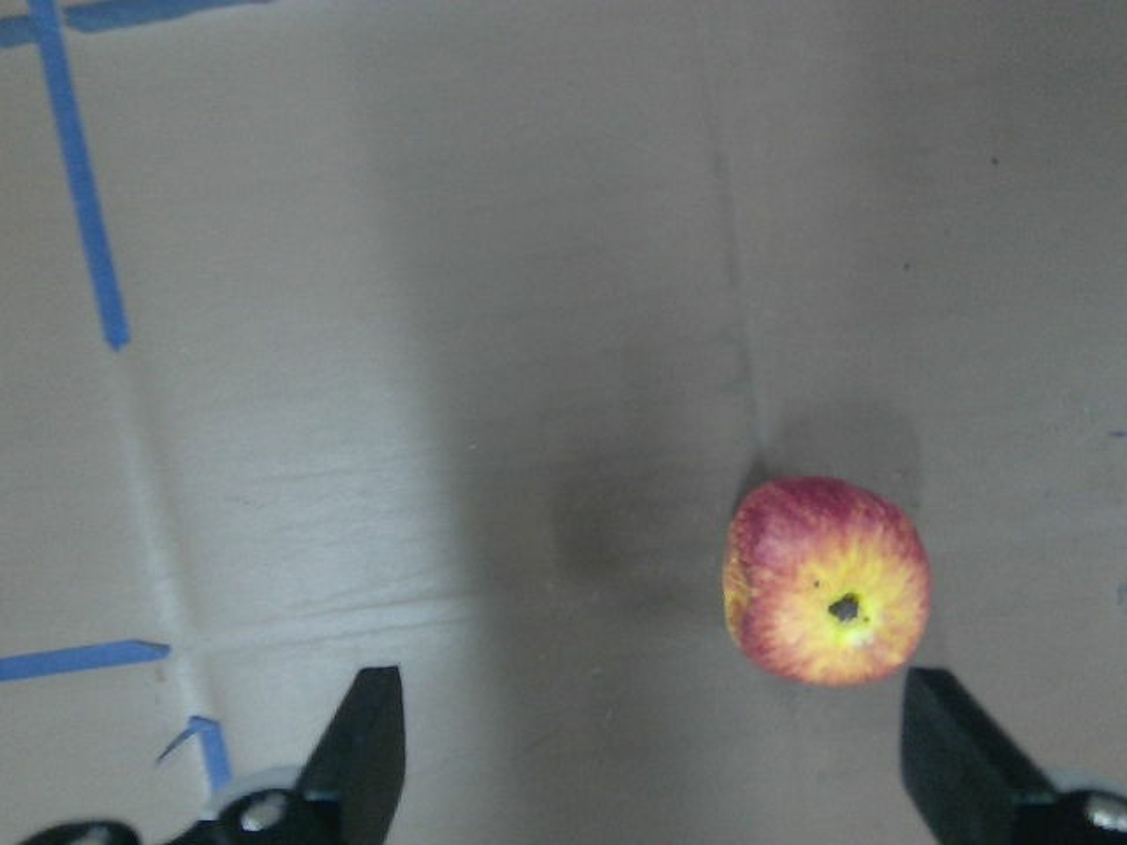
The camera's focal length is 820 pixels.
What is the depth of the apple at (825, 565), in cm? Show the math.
Physical size ≈ 6.5 cm
Edge pixels: (825, 477), (825, 683)
Size in the image = 683 - 477 = 206 px
Depth = focal length × physical size / size in the image = 820 × 6.5 / 206 = 25.9 cm
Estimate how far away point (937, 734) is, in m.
0.131
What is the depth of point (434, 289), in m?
0.301
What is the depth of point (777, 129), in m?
0.292
